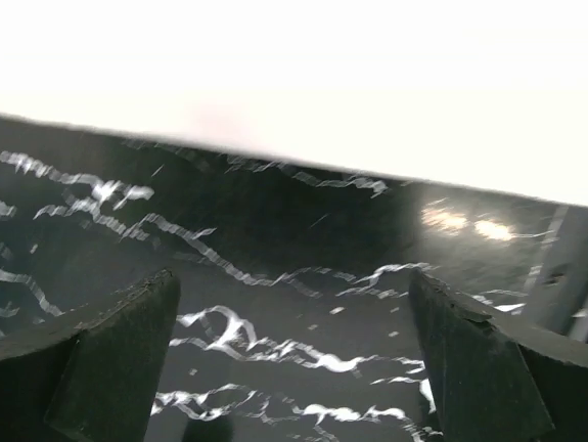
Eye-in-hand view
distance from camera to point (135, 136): 16.9 centimetres
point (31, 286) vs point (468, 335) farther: point (31, 286)
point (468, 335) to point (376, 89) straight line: 9.3 centimetres
